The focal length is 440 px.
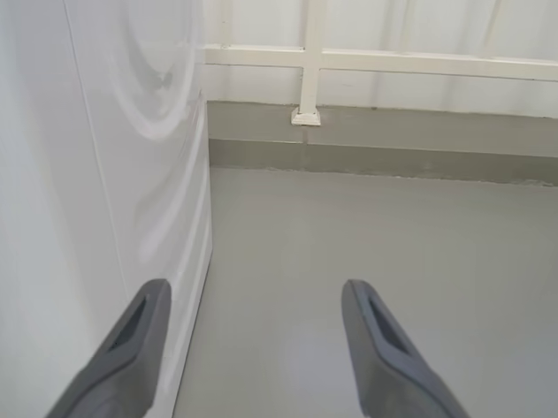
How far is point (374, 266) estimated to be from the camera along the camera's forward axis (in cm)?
71.9

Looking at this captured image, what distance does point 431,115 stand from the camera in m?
1.127

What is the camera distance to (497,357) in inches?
22.89

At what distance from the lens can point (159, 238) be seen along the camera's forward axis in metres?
0.380

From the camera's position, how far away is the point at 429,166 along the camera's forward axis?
3.219 feet

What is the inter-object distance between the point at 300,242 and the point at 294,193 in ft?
0.537

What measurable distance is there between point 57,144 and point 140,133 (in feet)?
0.389

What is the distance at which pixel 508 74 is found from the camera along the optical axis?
0.961 m

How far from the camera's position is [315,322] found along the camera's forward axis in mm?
613

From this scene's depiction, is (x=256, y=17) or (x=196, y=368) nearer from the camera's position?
(x=196, y=368)

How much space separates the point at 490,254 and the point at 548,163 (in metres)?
0.345

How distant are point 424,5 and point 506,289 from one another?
61.6 cm

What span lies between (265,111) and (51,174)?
35.47 inches

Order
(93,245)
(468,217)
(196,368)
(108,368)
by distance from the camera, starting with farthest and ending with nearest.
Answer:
1. (468,217)
2. (196,368)
3. (93,245)
4. (108,368)

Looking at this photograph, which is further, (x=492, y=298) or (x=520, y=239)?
(x=520, y=239)

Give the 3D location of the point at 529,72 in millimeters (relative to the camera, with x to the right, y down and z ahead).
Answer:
(527, -288, 961)

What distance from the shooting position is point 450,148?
0.983m

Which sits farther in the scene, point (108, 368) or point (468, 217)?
point (468, 217)

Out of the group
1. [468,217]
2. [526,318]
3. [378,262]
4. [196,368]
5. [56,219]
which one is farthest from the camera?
[468,217]

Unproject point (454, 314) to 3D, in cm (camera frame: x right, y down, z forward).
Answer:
(25.0, 15.1, 64.2)

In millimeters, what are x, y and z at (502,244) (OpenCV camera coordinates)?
(388, 62, 789)

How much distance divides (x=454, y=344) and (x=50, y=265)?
1.774ft

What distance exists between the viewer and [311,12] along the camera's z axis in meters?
0.888
